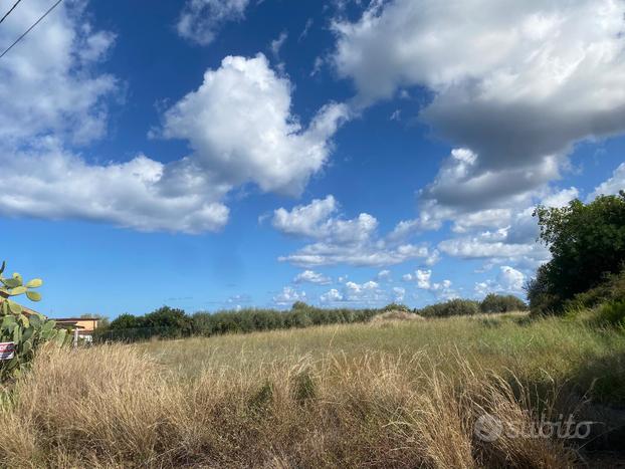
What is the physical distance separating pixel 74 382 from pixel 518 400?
6.98 m

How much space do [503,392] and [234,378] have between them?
362 cm

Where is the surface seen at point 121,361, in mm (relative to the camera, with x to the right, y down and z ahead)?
(-3744, 2476, 9852)

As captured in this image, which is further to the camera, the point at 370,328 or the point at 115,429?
the point at 370,328

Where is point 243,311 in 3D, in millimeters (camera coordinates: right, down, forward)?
(-5846, 6571, 42781)

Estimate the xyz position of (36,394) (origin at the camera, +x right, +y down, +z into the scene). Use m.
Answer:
(-4.24, 2.46, 7.75)

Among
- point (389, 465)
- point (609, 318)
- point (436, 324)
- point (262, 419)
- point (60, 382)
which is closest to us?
point (389, 465)

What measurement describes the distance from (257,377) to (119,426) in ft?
6.25

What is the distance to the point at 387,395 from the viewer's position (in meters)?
5.89

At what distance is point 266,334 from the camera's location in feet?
94.2

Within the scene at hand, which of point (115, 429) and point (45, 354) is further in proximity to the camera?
point (45, 354)

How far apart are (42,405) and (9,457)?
1.54 m

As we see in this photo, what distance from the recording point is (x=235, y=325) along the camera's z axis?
1556 inches

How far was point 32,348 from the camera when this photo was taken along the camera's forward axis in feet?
33.3

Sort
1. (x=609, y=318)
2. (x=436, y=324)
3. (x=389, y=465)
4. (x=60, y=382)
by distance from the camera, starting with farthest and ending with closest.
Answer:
(x=436, y=324) → (x=609, y=318) → (x=60, y=382) → (x=389, y=465)

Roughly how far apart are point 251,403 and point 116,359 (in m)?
4.58

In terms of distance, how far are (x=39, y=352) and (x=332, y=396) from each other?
6.80m

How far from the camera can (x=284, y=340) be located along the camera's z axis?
72.6ft

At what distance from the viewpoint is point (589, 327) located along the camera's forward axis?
42.3 feet

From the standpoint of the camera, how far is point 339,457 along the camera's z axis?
16.9 ft

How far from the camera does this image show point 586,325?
45.2ft

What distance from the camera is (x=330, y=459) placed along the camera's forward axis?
16.5ft
